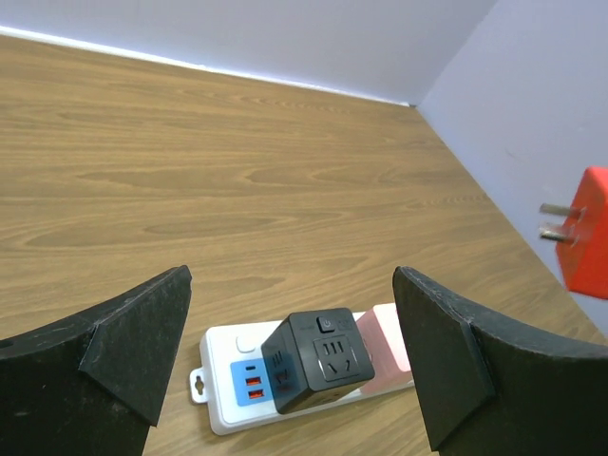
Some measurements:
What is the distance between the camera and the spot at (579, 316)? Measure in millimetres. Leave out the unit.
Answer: 643
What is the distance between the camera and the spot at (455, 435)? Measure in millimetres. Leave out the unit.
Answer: 92
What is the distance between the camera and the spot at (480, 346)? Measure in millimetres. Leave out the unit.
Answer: 79
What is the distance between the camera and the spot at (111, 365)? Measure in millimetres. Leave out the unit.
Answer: 91
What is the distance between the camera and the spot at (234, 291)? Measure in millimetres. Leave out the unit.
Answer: 370
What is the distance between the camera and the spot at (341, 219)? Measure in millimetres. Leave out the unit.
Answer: 515
